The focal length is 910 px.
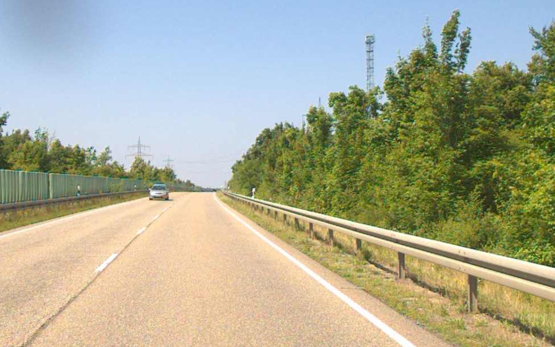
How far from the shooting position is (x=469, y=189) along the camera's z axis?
90.8 feet

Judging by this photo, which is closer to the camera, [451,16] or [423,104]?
[451,16]

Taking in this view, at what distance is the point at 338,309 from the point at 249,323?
175 centimetres

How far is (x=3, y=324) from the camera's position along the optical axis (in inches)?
383

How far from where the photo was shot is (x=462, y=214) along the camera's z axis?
24129 mm

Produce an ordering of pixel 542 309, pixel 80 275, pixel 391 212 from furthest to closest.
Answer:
pixel 391 212, pixel 80 275, pixel 542 309

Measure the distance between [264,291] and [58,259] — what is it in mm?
6478

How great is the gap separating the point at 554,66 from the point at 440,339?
44.5 feet

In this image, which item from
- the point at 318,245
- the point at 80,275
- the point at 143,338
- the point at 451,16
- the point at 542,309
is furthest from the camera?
the point at 451,16

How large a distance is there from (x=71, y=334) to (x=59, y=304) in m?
2.42

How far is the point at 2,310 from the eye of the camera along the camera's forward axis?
426 inches

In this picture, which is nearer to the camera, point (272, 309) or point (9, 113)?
point (272, 309)

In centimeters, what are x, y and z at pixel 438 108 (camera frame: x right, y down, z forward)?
(479, -185, 2784)

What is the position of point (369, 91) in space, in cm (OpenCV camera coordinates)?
(639, -543, 6440)

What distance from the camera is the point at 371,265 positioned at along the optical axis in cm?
1877

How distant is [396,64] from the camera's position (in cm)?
3743

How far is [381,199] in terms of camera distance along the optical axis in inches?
1345

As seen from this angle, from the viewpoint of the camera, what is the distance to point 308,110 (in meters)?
67.7

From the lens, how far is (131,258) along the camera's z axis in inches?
720

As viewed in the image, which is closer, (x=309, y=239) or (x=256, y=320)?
(x=256, y=320)

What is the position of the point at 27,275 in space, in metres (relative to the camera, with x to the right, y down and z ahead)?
(-4.11, 1.60, 14.77)

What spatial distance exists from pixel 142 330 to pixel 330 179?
40.5 m

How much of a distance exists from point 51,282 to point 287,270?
15.2 feet
